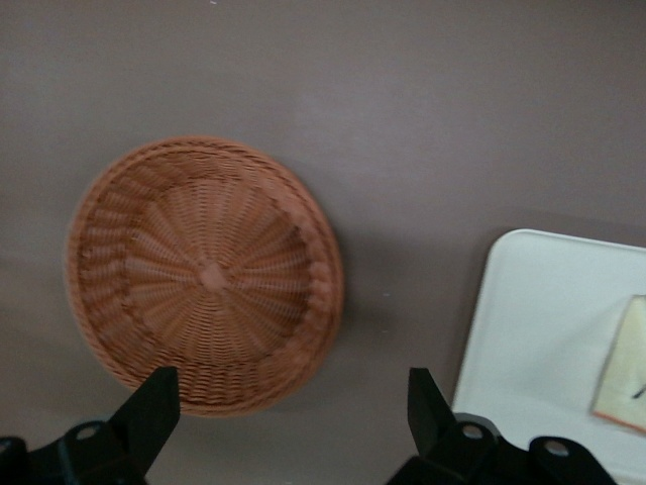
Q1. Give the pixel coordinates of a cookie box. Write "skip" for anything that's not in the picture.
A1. skip

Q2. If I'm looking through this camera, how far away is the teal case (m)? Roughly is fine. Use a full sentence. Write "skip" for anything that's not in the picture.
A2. skip

